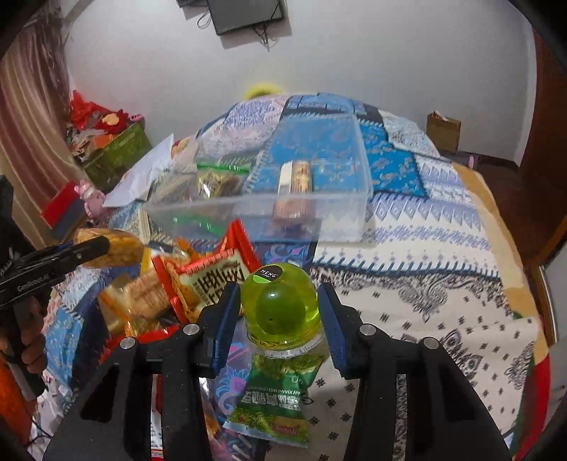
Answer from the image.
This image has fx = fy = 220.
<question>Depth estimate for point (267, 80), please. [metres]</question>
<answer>That's 1.064 metres.</answer>
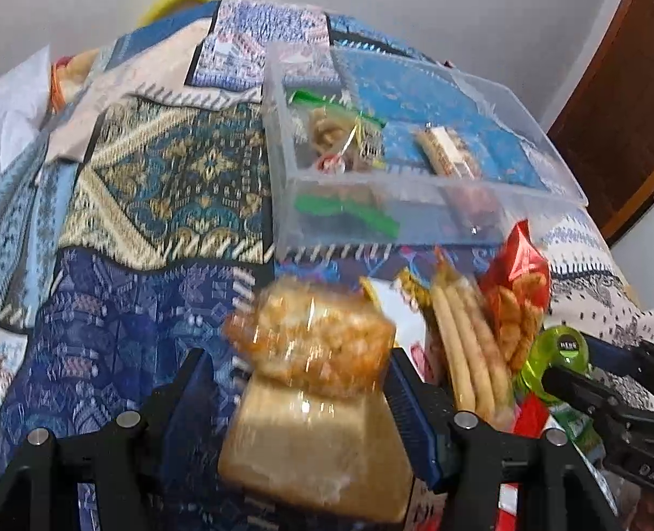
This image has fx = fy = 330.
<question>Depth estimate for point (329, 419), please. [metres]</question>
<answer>That's 0.117 metres.</answer>
